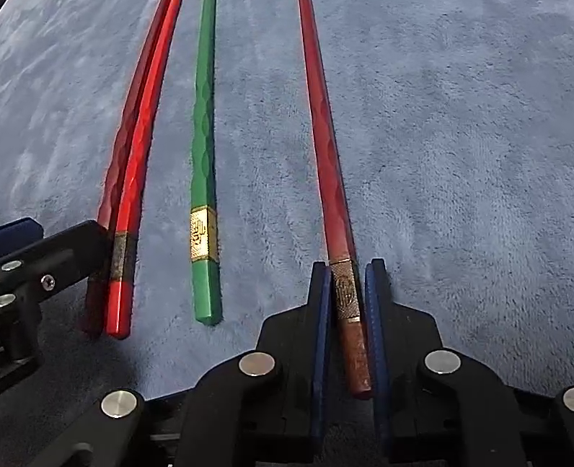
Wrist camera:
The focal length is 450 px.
Can you see whether the surface at 394,393 or the surface at 73,317 is farther from the camera?

surface at 73,317

What's the distance from my viewpoint to the surface at 109,60, in inches? Number only.

8.7

the surface at 233,395 further than 6 inches from cam

No

